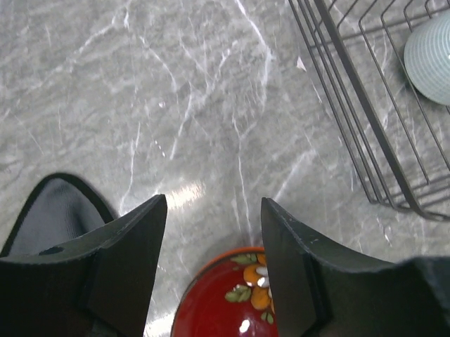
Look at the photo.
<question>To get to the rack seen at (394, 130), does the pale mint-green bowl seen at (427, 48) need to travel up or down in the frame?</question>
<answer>down</answer>
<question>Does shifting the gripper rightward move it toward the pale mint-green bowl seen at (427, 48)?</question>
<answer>yes</answer>
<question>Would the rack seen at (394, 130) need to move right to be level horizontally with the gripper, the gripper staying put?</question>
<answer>no</answer>
